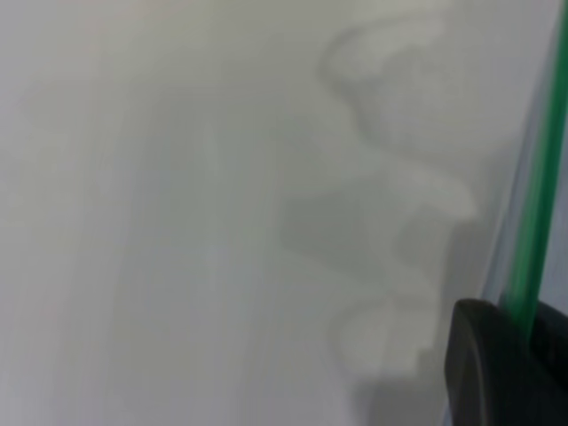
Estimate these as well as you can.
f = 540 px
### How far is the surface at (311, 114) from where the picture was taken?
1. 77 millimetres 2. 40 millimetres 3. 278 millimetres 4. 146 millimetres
3. 278 millimetres

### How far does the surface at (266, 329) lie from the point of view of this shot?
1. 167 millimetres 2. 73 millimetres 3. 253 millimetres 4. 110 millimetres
3. 253 millimetres

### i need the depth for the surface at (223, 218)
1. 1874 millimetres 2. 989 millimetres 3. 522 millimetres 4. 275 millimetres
4. 275 millimetres

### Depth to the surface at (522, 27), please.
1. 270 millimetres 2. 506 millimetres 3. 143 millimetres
1. 270 millimetres

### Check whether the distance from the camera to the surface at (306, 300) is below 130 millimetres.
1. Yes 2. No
2. No

